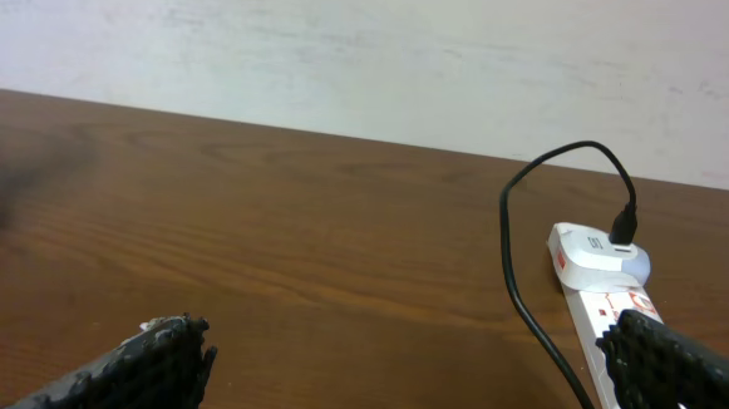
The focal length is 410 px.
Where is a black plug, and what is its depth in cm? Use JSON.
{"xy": [625, 223], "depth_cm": 33.2}
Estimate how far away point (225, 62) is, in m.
0.60
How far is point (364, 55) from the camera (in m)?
0.57
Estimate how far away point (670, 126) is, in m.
0.57
